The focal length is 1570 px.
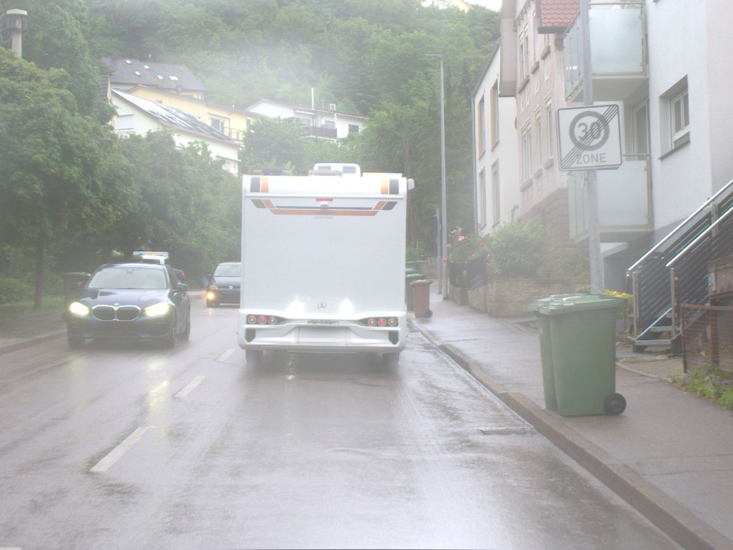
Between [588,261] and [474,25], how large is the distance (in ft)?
56.5

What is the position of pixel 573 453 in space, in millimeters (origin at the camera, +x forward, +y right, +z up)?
(12418, 1639, -1405)

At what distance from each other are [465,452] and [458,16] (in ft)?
31.6

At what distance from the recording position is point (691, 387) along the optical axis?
1642 cm

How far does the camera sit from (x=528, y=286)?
120ft

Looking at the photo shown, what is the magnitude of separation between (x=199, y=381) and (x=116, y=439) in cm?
628

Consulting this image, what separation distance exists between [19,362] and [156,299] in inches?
173

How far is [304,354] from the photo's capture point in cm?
2043

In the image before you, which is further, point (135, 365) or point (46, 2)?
point (46, 2)

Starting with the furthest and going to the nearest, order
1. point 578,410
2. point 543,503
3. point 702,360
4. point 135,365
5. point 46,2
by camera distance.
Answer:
point 46,2
point 135,365
point 702,360
point 578,410
point 543,503

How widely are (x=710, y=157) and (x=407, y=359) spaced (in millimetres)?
6712

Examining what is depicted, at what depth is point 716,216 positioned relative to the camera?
79.8 feet

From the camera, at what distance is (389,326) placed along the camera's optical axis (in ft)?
66.7

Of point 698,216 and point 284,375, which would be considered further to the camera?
point 698,216

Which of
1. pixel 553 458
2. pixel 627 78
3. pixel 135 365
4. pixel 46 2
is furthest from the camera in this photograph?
pixel 46 2

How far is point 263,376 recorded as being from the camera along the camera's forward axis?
20.4 metres

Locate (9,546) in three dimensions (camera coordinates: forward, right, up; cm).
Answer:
(825, -188, -142)

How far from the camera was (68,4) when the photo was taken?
6274 cm

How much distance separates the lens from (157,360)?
2317cm

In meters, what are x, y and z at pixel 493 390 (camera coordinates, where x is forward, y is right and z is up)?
(18.89, 1.52, -1.38)

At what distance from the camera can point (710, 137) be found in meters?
24.6

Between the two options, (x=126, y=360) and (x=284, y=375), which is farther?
(x=126, y=360)

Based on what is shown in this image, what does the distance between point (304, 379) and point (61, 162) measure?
39.8ft
